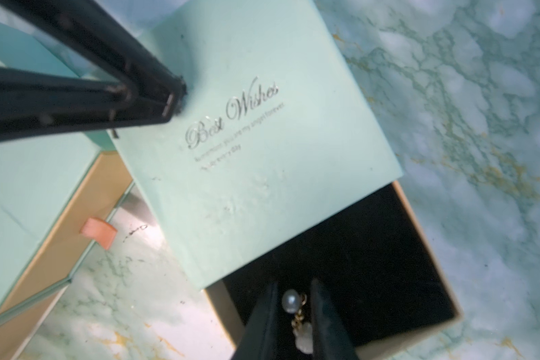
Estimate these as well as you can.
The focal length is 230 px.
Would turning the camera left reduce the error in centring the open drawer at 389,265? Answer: no
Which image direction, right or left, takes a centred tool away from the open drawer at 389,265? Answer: left
